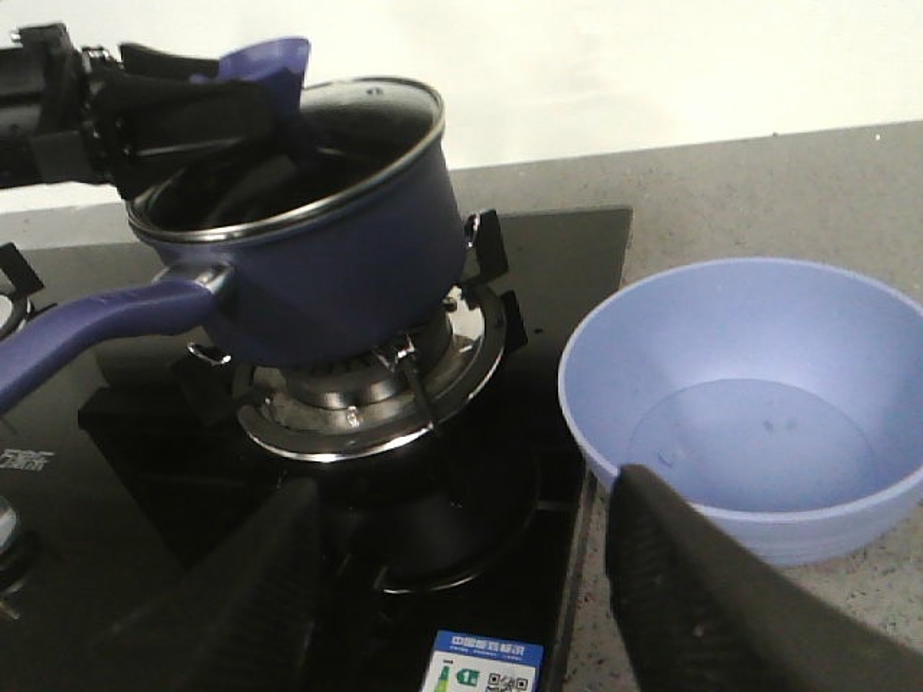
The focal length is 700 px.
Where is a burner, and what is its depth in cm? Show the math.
Position in the image: (367, 404)
Edges: (249, 434), (504, 338)
Size in the image = √((504 − 249)² + (434 − 338)²) = 272 px
Actual size ≈ 16.2 cm
Depth = focal length × actual size ÷ size in the image = 700 × 16.2 ÷ 272 = 41.7 cm
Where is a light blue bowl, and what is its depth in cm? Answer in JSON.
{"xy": [757, 381], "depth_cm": 34.2}
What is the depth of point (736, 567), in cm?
8.2
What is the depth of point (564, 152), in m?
0.625
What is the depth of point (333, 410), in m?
0.408
